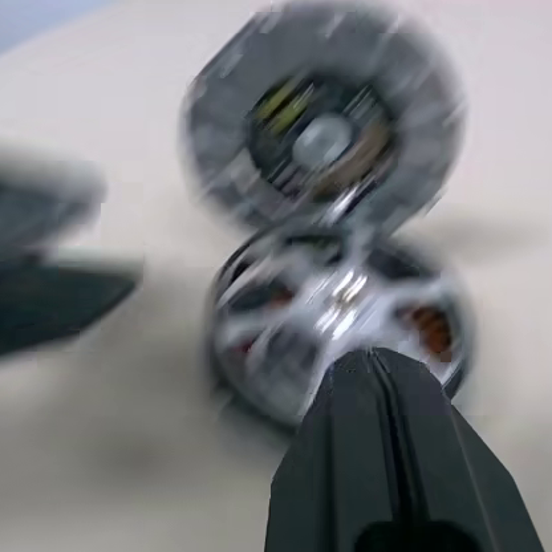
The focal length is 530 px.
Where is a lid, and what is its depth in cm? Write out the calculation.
Location: (327, 113)
Opposite edges: (188, 108), (463, 122)
Apparent span = √((463 - 188)² + (122 - 108)²) = 275 px
Actual span ≈ 9.1 cm
Depth = focal length · actual span / apparent span = 530 · 9.1 / 275 = 17.5 cm
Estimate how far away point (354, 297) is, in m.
0.174
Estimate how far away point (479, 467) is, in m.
0.066
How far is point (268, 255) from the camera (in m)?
0.186
